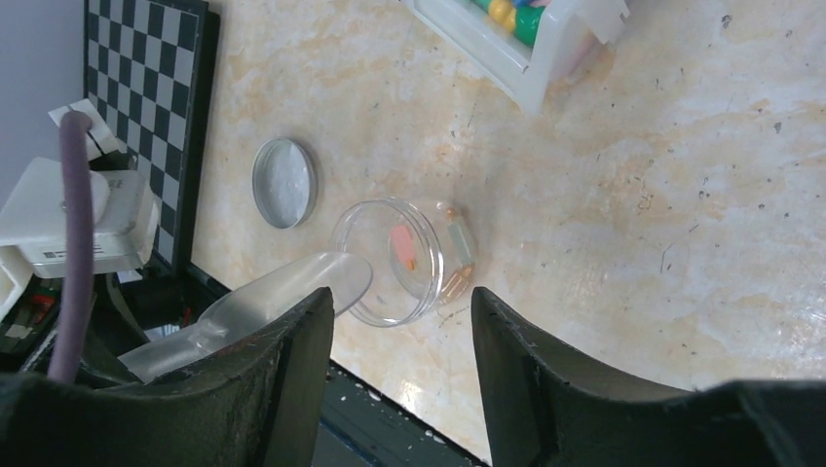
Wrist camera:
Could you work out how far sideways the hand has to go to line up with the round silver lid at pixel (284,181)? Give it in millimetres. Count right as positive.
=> -118
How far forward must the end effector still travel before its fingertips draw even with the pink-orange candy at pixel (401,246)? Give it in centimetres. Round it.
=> 13
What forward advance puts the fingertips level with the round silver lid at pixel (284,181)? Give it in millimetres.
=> 220
